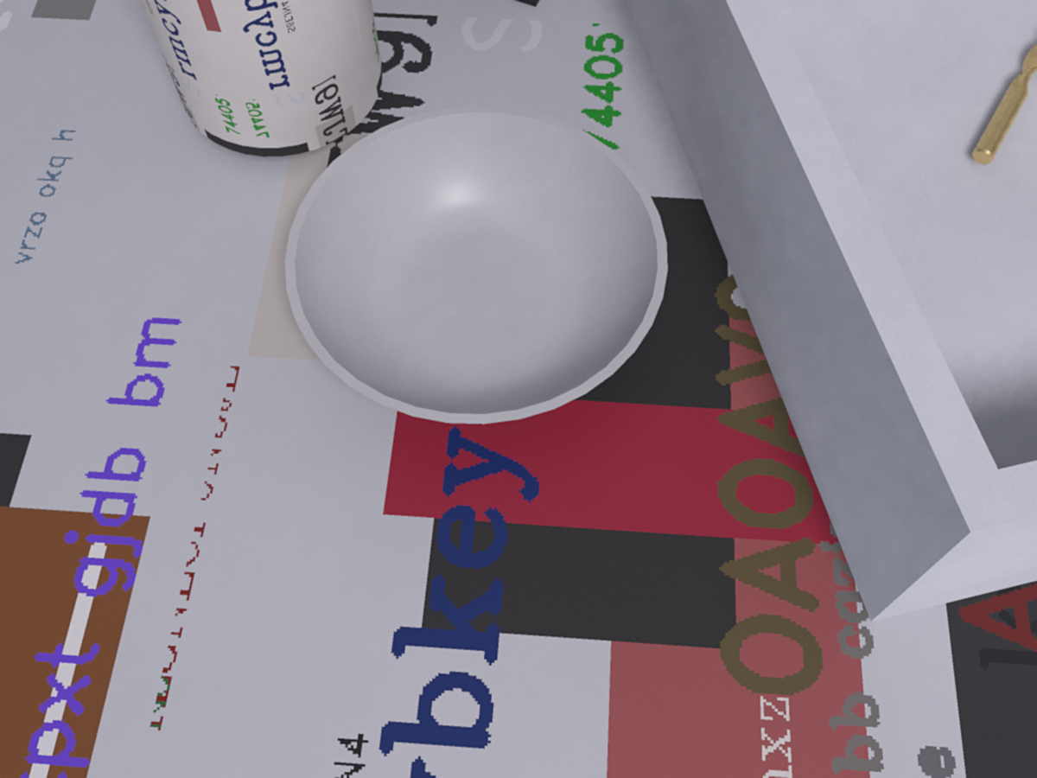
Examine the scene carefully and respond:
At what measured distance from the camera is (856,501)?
0.292m

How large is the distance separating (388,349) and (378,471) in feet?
0.129

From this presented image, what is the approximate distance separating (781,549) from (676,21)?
17.9 centimetres

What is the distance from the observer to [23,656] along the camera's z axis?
296mm

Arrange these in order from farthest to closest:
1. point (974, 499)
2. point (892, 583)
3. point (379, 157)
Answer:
point (379, 157) > point (892, 583) > point (974, 499)

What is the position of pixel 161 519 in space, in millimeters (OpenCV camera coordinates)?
(-106, 39, 314)

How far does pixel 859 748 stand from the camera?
28.4 cm

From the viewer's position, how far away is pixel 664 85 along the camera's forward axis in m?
0.383

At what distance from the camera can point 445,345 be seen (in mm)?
337

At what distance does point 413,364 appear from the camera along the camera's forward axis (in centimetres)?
33.3

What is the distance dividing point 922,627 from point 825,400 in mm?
70

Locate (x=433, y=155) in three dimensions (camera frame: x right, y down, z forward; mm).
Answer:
(-28, -78, 352)

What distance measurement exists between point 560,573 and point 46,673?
0.146 m

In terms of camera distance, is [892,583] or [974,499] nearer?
[974,499]

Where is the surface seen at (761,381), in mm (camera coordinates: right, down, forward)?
(77, -2, 335)

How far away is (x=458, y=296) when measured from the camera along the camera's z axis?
1.132 ft

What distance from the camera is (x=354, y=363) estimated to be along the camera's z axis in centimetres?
31.6

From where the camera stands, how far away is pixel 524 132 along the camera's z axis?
0.349 m

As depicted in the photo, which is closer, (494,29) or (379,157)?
(379,157)

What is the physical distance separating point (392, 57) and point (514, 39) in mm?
47

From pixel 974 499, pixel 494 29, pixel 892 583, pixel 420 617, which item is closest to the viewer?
pixel 974 499

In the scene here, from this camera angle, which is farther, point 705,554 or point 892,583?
point 705,554

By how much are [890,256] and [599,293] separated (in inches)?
3.93
